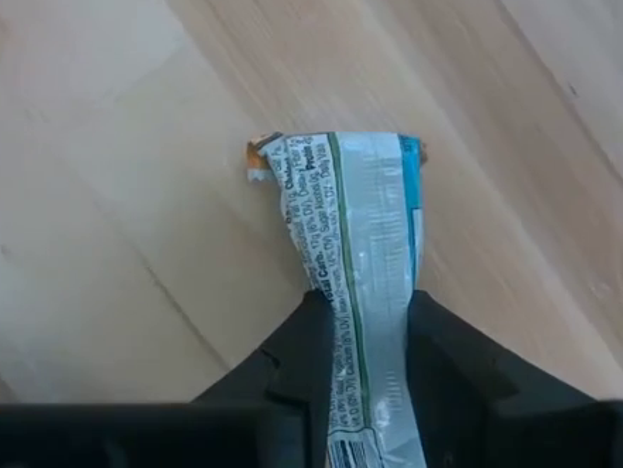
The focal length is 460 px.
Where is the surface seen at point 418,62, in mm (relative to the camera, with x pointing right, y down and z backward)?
(30, -47, -126)

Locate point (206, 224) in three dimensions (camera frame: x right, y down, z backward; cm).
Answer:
(-2.7, -0.3, -11.9)

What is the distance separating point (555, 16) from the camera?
0.13 metres

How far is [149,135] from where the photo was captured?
11.7 centimetres

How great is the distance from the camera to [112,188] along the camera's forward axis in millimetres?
116

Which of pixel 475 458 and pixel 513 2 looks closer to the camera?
pixel 475 458

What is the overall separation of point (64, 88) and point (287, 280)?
0.243 ft

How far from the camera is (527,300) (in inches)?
5.10

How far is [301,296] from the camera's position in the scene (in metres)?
0.12

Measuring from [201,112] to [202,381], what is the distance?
0.07 metres

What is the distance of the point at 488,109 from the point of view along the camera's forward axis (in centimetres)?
12.8

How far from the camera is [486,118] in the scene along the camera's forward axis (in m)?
0.13

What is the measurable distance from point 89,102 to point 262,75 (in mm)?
44

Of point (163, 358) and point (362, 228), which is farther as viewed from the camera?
point (163, 358)

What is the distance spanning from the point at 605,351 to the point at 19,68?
0.18 m

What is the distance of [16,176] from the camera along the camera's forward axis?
0.11 meters

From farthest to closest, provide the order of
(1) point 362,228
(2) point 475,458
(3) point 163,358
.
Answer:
(3) point 163,358 → (1) point 362,228 → (2) point 475,458

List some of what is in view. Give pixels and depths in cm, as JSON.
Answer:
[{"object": "blue bar", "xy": [355, 242], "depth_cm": 9.7}]
